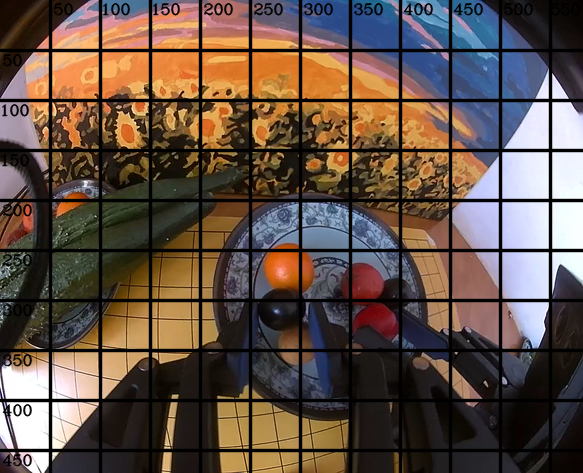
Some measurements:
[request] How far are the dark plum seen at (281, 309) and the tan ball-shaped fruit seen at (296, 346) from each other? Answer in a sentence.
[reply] The distance from the dark plum seen at (281, 309) to the tan ball-shaped fruit seen at (296, 346) is 0.026m.
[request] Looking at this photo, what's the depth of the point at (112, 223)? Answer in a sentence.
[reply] Seen from the camera, the point at (112, 223) lies at a depth of 0.101m.
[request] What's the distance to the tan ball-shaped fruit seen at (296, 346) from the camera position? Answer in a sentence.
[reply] In this image, the depth of the tan ball-shaped fruit seen at (296, 346) is roughly 0.118m.
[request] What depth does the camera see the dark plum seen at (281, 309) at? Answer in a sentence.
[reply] In this image, the depth of the dark plum seen at (281, 309) is roughly 0.112m.
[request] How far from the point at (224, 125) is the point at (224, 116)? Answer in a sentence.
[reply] The direct distance between the point at (224, 116) and the point at (224, 125) works out to 0.008m.
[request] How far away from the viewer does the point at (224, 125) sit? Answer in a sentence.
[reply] The point at (224, 125) is at a depth of 0.136m.
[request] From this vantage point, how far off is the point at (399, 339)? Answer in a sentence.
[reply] The picture puts the point at (399, 339) at a depth of 0.155m.
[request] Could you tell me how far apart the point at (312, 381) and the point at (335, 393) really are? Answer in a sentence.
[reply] The point at (312, 381) and the point at (335, 393) sit about 0.072m from each other.
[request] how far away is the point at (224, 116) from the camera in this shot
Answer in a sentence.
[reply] From the viewpoint of this photo, the point at (224, 116) is 0.129m away.
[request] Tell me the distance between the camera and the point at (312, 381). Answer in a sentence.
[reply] The point at (312, 381) has a depth from the camera of 0.126m.
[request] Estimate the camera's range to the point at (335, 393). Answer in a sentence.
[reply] The camera sees the point at (335, 393) at a depth of 0.065m.
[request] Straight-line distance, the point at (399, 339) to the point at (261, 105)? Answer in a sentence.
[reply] The point at (261, 105) lies at a distance from the point at (399, 339) of about 0.206m.
